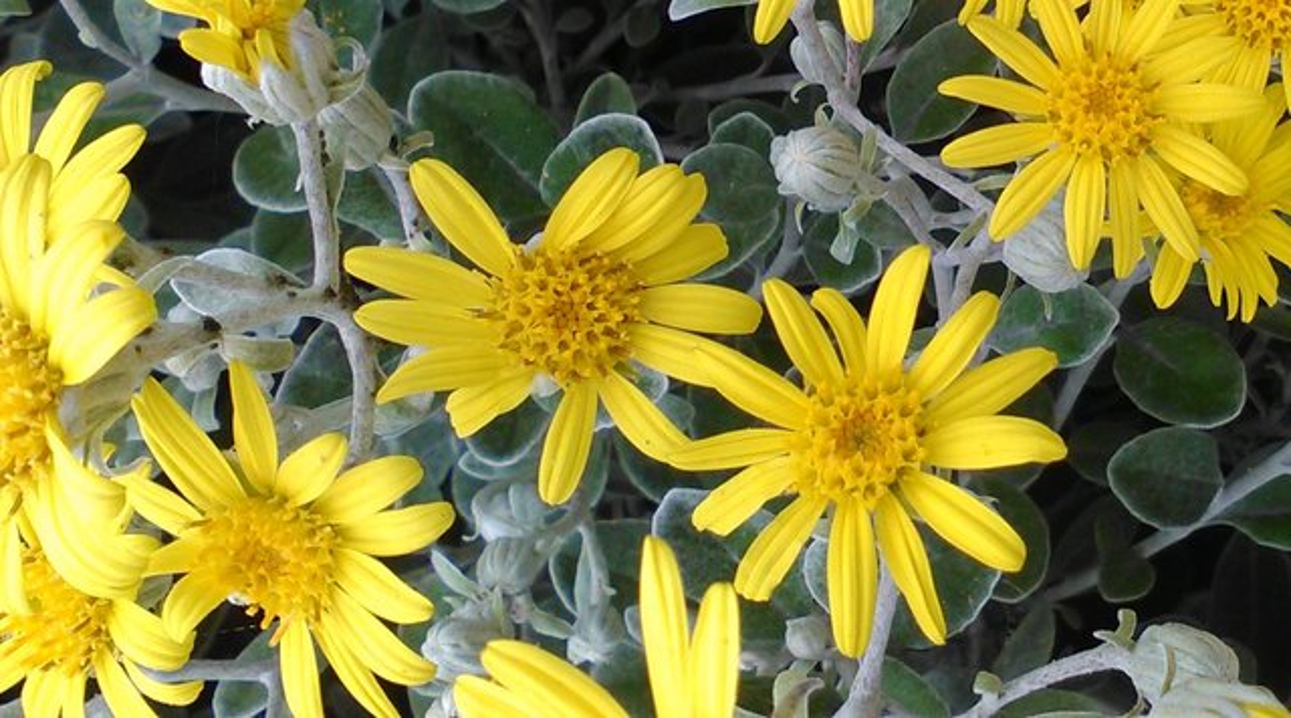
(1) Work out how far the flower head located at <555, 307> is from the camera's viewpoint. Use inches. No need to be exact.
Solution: Approximately 7 inches.
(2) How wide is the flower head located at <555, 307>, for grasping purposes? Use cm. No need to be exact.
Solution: I'd estimate 3 centimetres.
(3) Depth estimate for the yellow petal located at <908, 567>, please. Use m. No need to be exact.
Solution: 0.16 metres.
